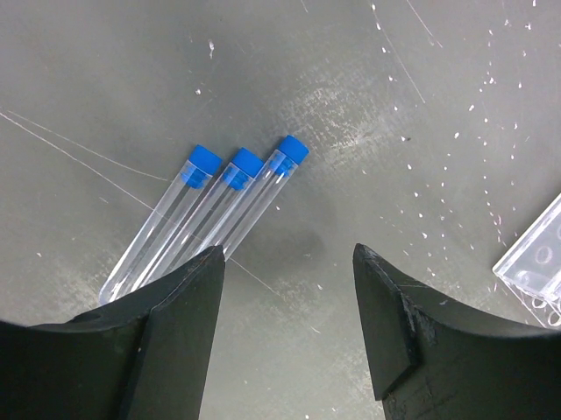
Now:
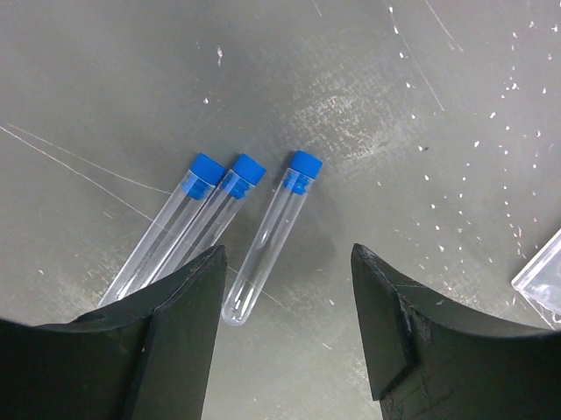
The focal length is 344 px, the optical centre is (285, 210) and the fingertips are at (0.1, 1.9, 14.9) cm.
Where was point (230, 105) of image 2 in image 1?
[221, 95]
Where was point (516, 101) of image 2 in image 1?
[494, 94]
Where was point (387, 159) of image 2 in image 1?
[371, 149]
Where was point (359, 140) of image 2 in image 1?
[345, 130]
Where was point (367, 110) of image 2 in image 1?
[352, 102]
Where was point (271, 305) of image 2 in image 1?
[261, 290]
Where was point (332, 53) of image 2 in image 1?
[318, 48]
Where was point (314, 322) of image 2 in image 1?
[302, 306]
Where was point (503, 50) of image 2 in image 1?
[480, 46]
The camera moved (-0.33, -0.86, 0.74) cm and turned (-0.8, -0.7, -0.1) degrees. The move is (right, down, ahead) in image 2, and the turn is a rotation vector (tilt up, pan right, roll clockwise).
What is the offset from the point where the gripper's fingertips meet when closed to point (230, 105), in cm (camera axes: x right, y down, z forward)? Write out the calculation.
Same point in image 1: (221, 95)
Lens distortion: small
Without the rotation = (221, 95) rotated by (0.8, 0.7, 0.1) degrees = (225, 90)
Disparity in y = 90 - 105 = -15 px
Pixels from centre = 90 - 210 = -120 px
Depth = (focal length * move down - pixels from centre * move ahead) / disparity = (344 * (-0.86) - (-120) * 0.74) / (-15) = (-295.84 - (-88.8)) / (-15) = -207.04 / (-15) = 13.8 cm
Right of the camera = (x - centre x) * depth / focal length = (230 - 285) * 13.8 / 344 = -2.2 cm
Down from the camera = (y - centre y) * depth / focal length = (105 - 210) * 13.8 / 344 = -4.2 cm
Offset = (right, down, depth) - fingertips = (-2.2, -4.2, 13.8) - (0.1, 1.9, 14.9) = (-2.3, -6.1, -1.1) cm
If I closed now, would that point be between the fingertips? no
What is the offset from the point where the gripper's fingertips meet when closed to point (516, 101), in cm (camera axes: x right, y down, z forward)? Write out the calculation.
Same point in image 1: (494, 94)
Lens distortion: too large to triangulate
Depth by eye ~ 16.9 cm
Right of the camera ~ 11.6 cm
Down from the camera ~ -5.5 cm
Offset = (right, down, depth) - fingertips = (11.6, -5.5, 16.9) - (0.1, 1.9, 14.9) = (11.5, -7.4, 2.0) cm
If I closed now, would that point be between the fingertips? no
